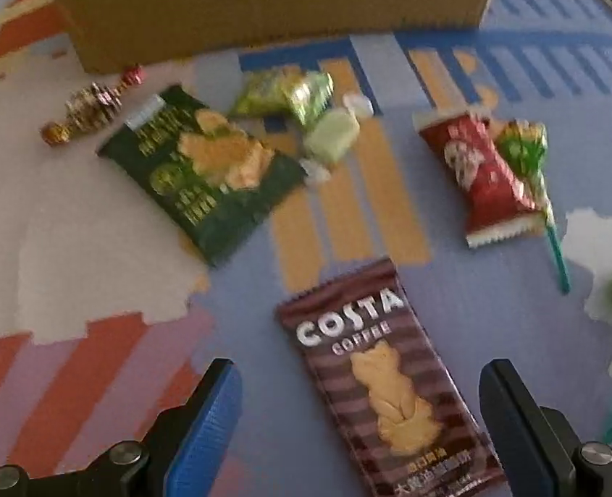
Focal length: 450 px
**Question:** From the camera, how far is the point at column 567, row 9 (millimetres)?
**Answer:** The point at column 567, row 9 sits about 247 millimetres away.

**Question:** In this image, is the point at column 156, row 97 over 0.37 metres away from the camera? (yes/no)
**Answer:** no

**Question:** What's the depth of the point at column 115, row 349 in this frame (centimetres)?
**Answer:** Around 15.5 centimetres.

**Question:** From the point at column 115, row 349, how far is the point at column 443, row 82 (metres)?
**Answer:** I get 0.195 metres.

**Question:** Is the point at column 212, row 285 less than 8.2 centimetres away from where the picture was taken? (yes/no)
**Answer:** no

